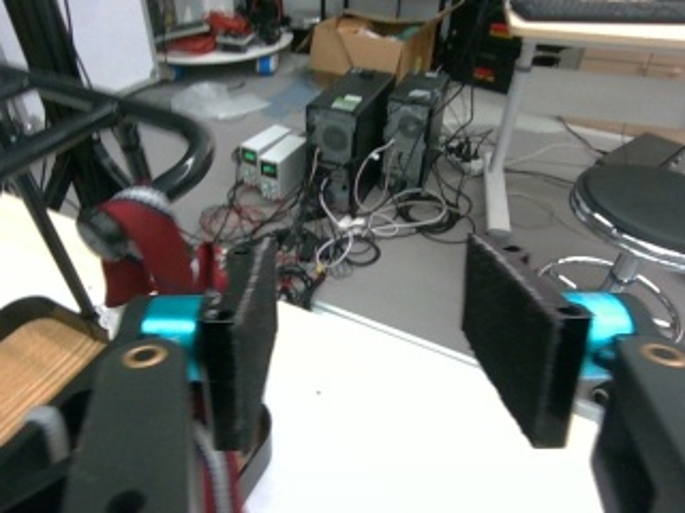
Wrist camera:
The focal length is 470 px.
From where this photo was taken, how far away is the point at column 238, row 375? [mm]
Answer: 71 mm
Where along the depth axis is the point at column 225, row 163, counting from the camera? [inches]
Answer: 72.1 in
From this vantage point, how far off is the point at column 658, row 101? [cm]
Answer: 153.9 cm
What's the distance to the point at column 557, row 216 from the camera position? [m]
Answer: 1.644 m
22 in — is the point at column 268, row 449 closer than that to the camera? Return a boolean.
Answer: True
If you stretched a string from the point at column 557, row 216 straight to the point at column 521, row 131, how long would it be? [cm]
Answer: 71.5 cm
